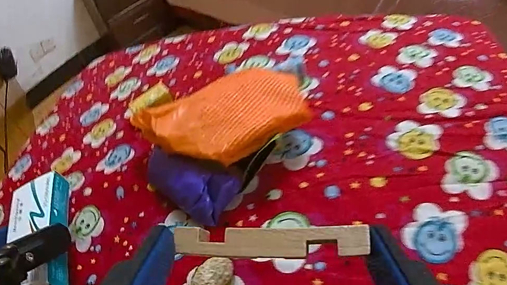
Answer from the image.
what depth is the notched wooden strip near 272,242 at
A rough figure will do.
Answer:
It's roughly 11 cm from the lens.
Does this frame include the orange plastic bag? Reply YES or NO.
Answer:
YES.
At which pixel can you see the red smiley-flower cloth, and how far away, in cm?
Answer:
449,107, 22 cm
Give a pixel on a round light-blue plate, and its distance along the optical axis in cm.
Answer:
I don't see a round light-blue plate.
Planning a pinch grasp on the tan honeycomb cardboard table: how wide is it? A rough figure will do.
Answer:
I'd need a view that shows the tan honeycomb cardboard table, and this one doesn't.
Do you have the purple packet in sight? Reply YES or NO.
Answer:
YES.
